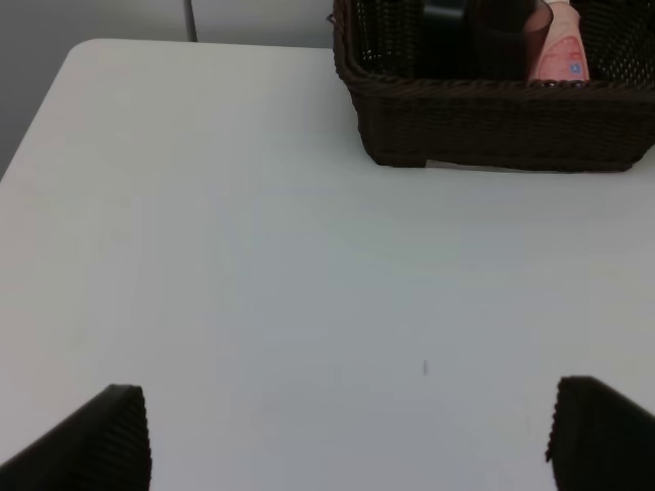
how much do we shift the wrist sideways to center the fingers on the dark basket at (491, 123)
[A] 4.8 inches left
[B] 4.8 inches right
B

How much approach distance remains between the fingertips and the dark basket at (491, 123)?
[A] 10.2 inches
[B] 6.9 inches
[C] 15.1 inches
C

